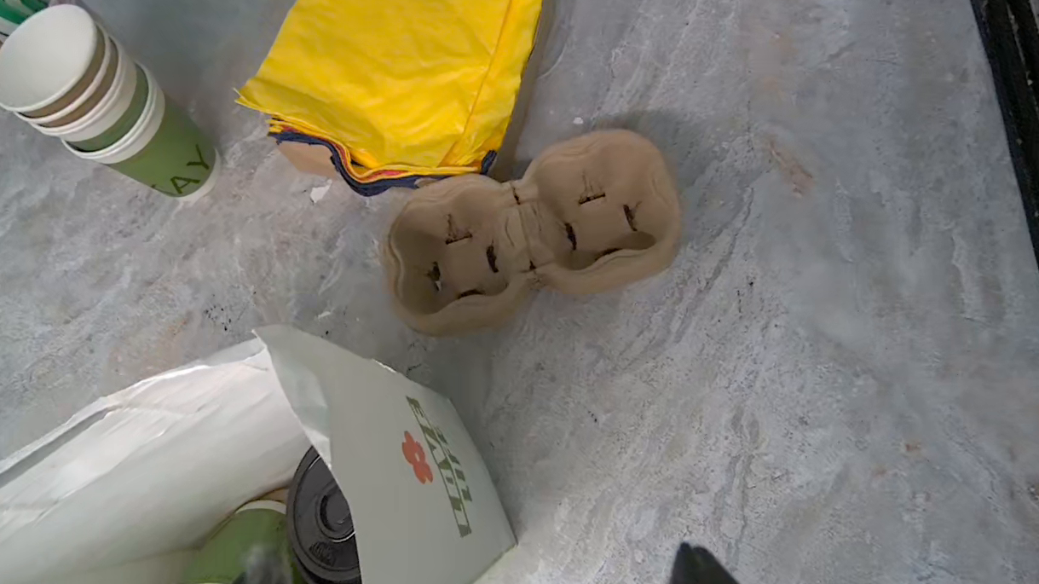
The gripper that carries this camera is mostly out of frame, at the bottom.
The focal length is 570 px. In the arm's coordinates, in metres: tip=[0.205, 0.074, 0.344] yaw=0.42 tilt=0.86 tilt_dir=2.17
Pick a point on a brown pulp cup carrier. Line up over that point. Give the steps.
Brown pulp cup carrier: at (531, 233)
Where the gripper would land: (567, 523)
Gap right in the picture ≈ -0.014 m
Gap up in the picture ≈ 0.182 m
Picture right, in the arm's axes = (cos(yaw), sin(yaw)) = (cos(0.42), sin(0.42)) = (0.913, 0.408)
Picture up, in the arm's axes = (-sin(yaw), cos(yaw)) = (-0.408, 0.913)
Move = gap right * picture right + gap up * picture up = -0.014 * (0.913, 0.408) + 0.182 * (-0.408, 0.913) = (-0.087, 0.160) m
New position = tip + move = (0.205, 0.074) + (-0.087, 0.160) = (0.118, 0.234) m
Distance to move = sqrt((-0.087)^2 + 0.160^2) = 0.182 m
Already lined up (within 0.02 m)? 0.182 >= 0.02, so no
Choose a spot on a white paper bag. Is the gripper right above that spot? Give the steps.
White paper bag: at (415, 450)
Where the gripper would land: (567, 523)
Gap right in the picture ≈ -0.067 m
Gap up in the picture ≈ 0.033 m
Picture right, in the arm's axes = (cos(yaw), sin(yaw)) = (cos(0.42), sin(0.42)) = (0.913, 0.408)
Picture up, in the arm's axes = (-sin(yaw), cos(yaw)) = (-0.408, 0.913)
Move = gap right * picture right + gap up * picture up = -0.067 * (0.913, 0.408) + 0.033 * (-0.408, 0.913) = (-0.075, 0.003) m
New position = tip + move = (0.205, 0.074) + (-0.075, 0.003) = (0.130, 0.077) m
Distance to move = sqrt((-0.075)^2 + 0.003^2) = 0.075 m
Lined up (within 0.02 m)? 0.075 >= 0.02, so no
